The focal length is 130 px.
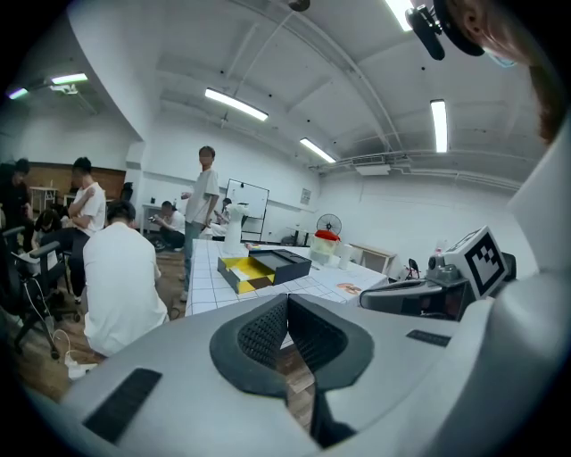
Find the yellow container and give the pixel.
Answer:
(238, 268)

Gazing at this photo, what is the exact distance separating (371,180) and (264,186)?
3.398 m

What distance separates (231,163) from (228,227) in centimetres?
329.8

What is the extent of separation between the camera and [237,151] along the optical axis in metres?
3.339

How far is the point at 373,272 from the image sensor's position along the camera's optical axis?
92.3cm

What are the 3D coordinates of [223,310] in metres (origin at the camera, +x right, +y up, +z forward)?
(-0.041, -0.055, 0.077)

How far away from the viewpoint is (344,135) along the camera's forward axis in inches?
118.63

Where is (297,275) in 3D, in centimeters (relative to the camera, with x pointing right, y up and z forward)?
(5.6, -22.4, 60.5)

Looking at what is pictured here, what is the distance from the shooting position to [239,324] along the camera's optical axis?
0.062 metres

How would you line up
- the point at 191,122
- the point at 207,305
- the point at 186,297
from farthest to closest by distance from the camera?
the point at 191,122
the point at 186,297
the point at 207,305

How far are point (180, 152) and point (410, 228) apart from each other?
241.20 inches

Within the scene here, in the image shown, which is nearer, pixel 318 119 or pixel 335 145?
pixel 318 119

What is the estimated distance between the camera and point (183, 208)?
2.913 m

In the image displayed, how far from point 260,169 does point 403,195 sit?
4194mm

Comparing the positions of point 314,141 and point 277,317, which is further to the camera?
point 314,141

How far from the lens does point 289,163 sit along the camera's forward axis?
4.315 meters

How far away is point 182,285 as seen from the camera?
1359 mm

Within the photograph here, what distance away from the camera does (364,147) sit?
10.721 feet
